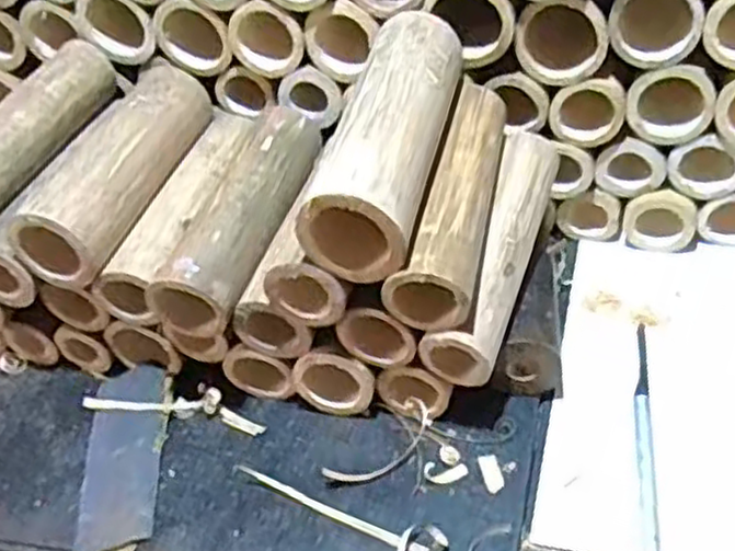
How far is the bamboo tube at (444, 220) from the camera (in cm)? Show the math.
Endpoints: (502, 102), (413, 328)
True size ≈ 14.8 cm
Apparent size = sqrt((502 - 413)^2 + (328 - 102)^2) = 243 px
Focal length ≈ 810 px
Distance = focal length * true size / apparent size = 810 * 14.8 / 243 = 49.3 cm
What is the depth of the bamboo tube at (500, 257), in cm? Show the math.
Endpoints: (539, 135), (447, 382)
True size ≈ 16.6 cm
Apparent size = sqrt((539 - 447)^2 + (382 - 135)^2) = 264 px
Distance = focal length * true size / apparent size = 810 * 16.6 / 264 = 50.9 cm
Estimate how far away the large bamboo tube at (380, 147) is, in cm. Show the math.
Endpoints: (421, 11), (342, 279)
True size ≈ 16.3 cm
Apparent size = sqrt((421 - 342)^2 + (279 - 11)^2) = 279 px
Distance = focal length * true size / apparent size = 810 * 16.3 / 279 = 47.3 cm
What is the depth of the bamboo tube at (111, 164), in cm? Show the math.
Endpoints: (182, 71), (33, 274)
True size ≈ 16.8 cm
Apparent size = sqrt((182 - 33)^2 + (274 - 71)^2) = 252 px
Distance = focal length * true size / apparent size = 810 * 16.8 / 252 = 54.0 cm
